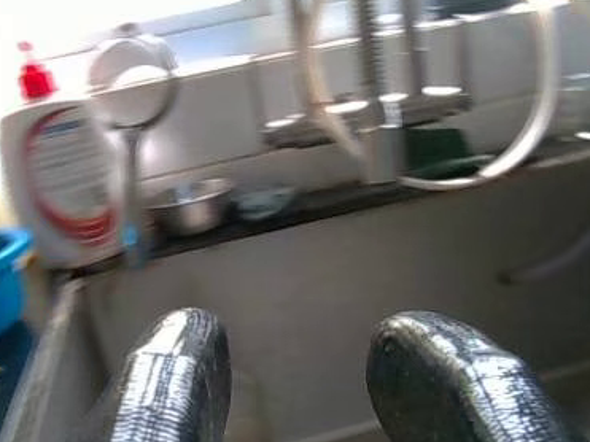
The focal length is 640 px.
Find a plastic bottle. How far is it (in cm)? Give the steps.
Position in the image: (59, 159)
Opposite edges: (44, 67), (77, 266)
Span in pixels = √((77 - 44)² + (266 - 67)²) = 202 px
Actual span ≈ 16.0 cm
Distance = focal length · actual span / span in pixels = 640 · 16.0 / 202 = 50.7 cm
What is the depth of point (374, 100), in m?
0.372
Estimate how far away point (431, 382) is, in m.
0.080
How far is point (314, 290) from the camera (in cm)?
58.1
